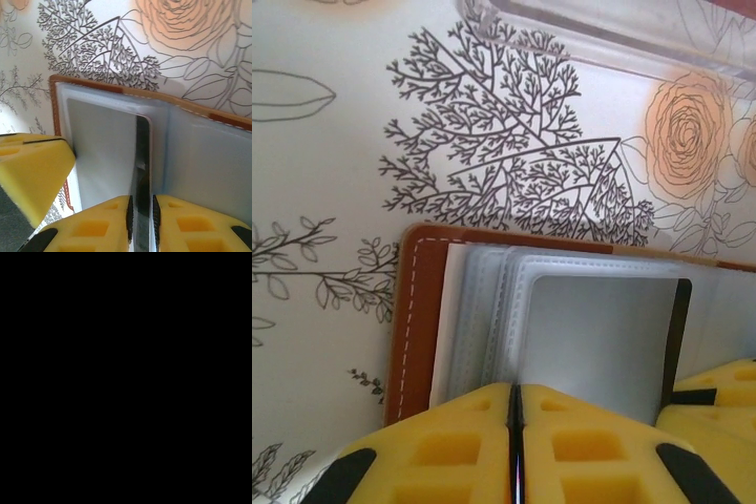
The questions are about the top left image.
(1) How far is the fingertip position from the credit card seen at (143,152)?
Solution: around 2.5 cm
